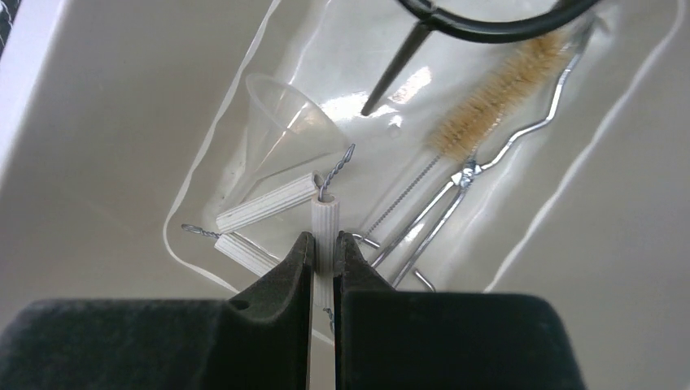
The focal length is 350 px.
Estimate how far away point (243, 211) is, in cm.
14.8
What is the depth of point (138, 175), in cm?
14.8
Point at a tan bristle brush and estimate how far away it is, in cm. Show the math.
Pixel: (538, 60)
Endpoints: (446, 118), (474, 148)
Apparent span = √((474 - 446)² + (148 - 118)²) = 41 px
Physical span ≈ 2.6 cm
Depth = focal length × physical span / apparent span = 350 × 2.6 / 41 = 22.2 cm
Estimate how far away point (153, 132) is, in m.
0.142
